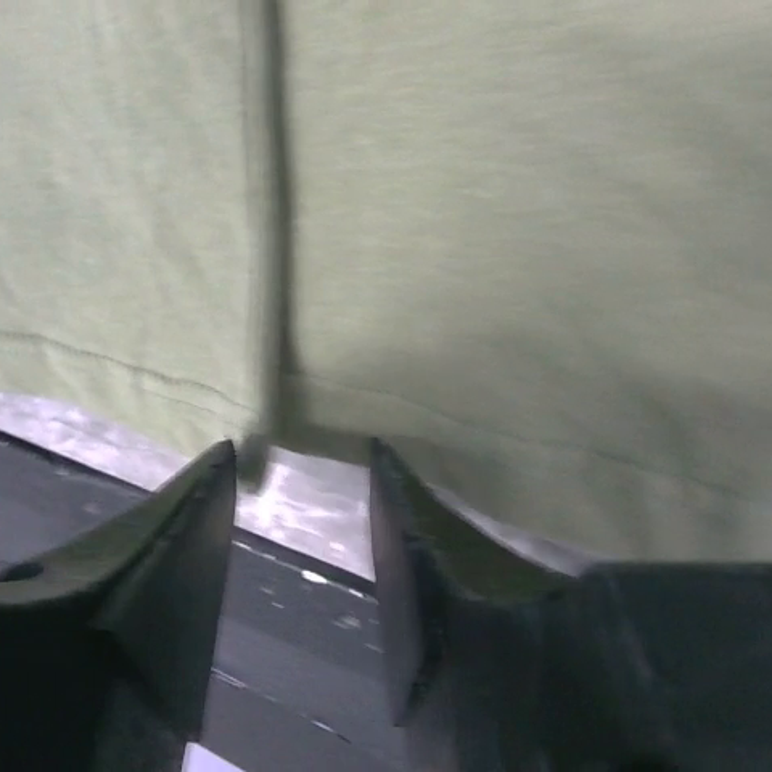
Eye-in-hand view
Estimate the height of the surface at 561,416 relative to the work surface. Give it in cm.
about 0.0 cm
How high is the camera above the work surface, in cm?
about 12.2 cm
